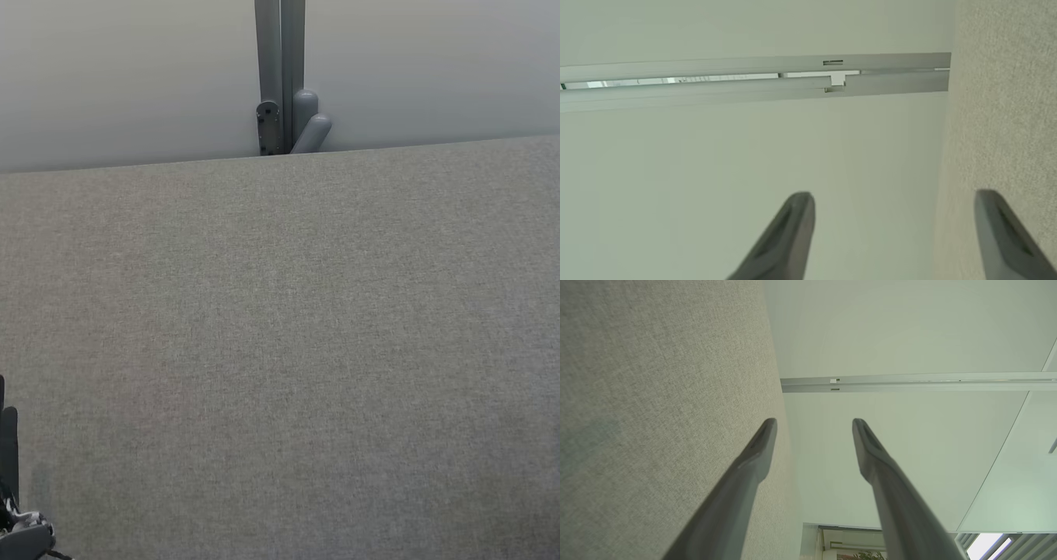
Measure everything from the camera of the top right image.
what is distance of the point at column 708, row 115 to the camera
30.8 inches
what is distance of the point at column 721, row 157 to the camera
32.4 inches
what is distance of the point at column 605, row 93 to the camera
30.0 inches
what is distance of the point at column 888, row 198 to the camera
34.1 inches
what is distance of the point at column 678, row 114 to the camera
30.7 inches
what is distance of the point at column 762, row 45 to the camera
28.7 inches
